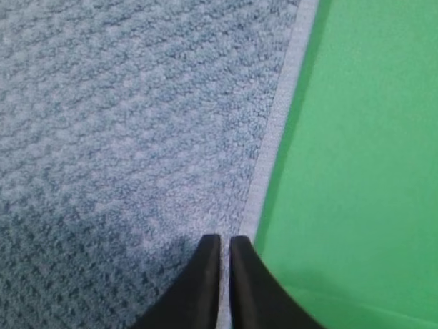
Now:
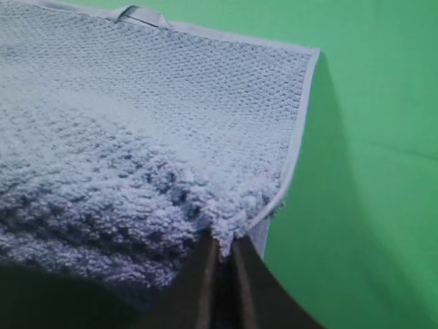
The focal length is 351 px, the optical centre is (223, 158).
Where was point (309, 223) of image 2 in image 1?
out of view
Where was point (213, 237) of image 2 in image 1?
on the gripper
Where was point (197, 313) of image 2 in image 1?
on the gripper
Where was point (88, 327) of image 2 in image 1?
out of view
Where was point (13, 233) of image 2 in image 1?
out of view
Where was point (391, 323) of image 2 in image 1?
out of view
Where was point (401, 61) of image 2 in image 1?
out of view
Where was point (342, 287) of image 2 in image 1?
out of view
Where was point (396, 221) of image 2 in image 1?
out of view
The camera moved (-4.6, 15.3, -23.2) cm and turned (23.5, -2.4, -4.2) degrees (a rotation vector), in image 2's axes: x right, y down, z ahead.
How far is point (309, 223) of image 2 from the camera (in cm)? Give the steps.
Match in image 1: out of view, so can't triangulate
Depth ≈ 32.2 cm
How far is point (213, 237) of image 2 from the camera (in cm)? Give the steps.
Match in image 1: it moves with the camera, so can't triangulate
Depth ≈ 11.5 cm
